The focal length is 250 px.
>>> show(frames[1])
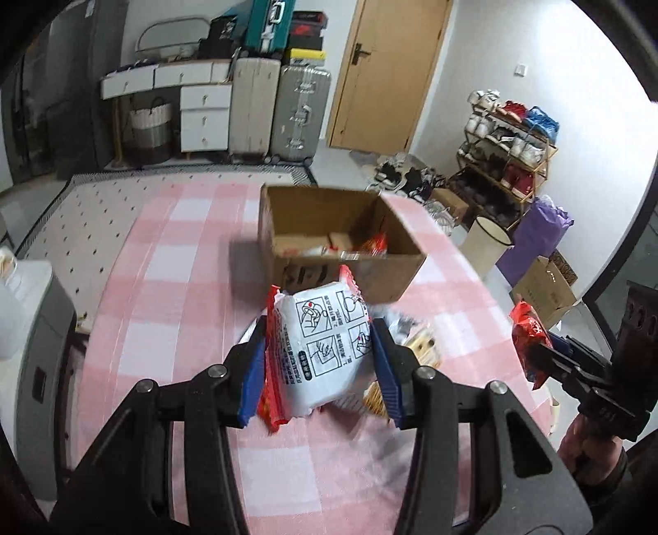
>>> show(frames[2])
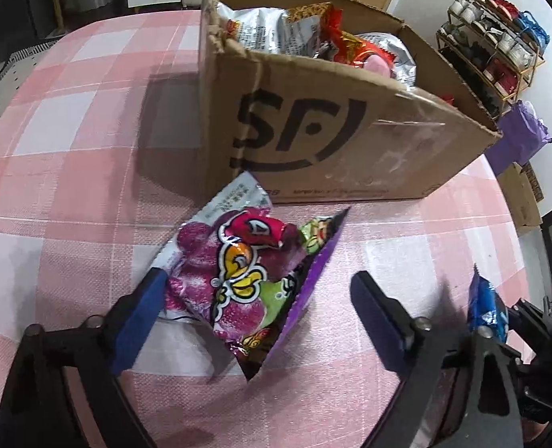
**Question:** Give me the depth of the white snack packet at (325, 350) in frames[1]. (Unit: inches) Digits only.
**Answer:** 4.2

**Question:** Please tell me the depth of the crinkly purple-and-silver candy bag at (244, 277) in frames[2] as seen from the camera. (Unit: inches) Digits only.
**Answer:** 4.9

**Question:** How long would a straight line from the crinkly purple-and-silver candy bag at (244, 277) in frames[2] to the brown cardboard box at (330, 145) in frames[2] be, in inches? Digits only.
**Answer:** 3.3

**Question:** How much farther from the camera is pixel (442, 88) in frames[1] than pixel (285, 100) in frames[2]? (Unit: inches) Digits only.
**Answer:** 83.0

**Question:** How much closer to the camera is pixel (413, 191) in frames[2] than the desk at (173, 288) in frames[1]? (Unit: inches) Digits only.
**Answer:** 6.0

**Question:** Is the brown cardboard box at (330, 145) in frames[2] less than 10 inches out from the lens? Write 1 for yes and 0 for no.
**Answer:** 1

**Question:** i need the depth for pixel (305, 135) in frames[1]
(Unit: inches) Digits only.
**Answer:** 81.5

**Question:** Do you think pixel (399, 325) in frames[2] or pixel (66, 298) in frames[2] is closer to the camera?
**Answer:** pixel (399, 325) in frames[2]

